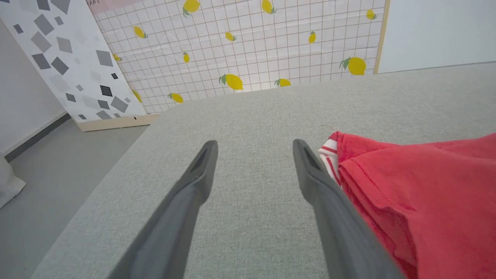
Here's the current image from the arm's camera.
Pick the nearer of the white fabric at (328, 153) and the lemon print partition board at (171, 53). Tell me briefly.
The white fabric is nearer the lens.
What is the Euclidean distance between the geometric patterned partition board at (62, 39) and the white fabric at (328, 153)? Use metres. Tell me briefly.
About 1.305 meters, straight-line.
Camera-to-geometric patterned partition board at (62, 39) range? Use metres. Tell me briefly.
Around 0.890 meters.
